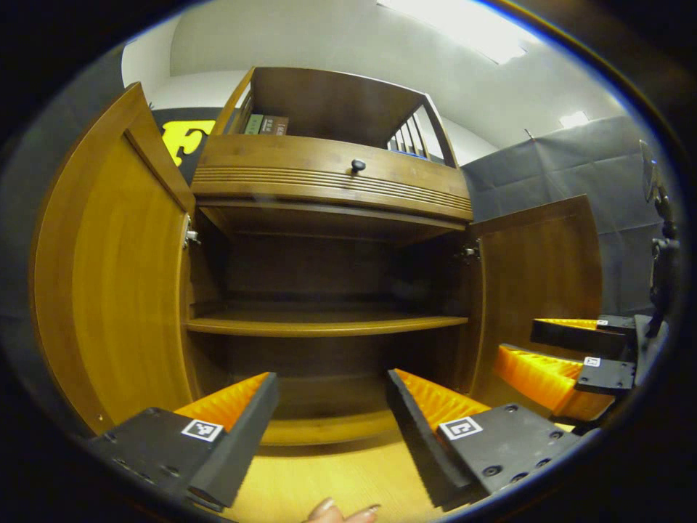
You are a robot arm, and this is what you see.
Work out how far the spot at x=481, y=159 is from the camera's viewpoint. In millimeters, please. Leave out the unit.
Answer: 1161
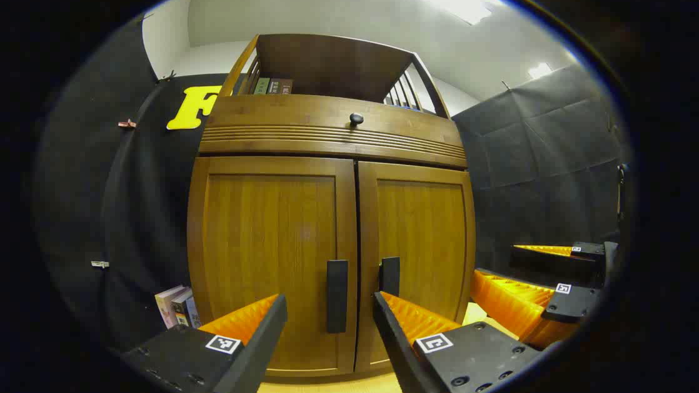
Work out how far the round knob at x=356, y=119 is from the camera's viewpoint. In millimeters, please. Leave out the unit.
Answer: 341
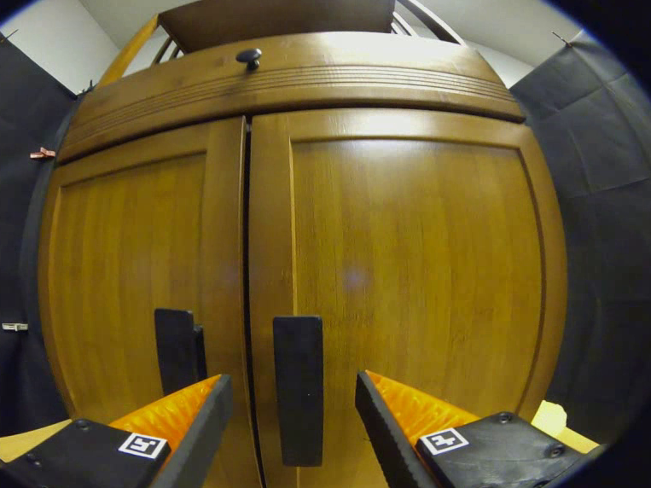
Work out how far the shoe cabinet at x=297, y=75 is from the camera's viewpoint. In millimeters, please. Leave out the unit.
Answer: 191
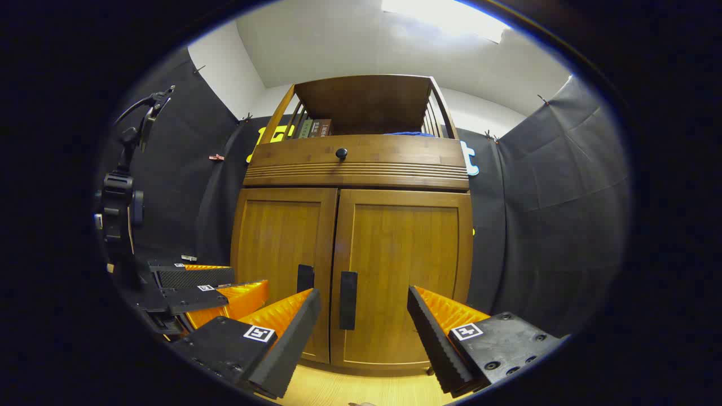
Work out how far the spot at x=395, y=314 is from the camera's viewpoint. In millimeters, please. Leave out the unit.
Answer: 270
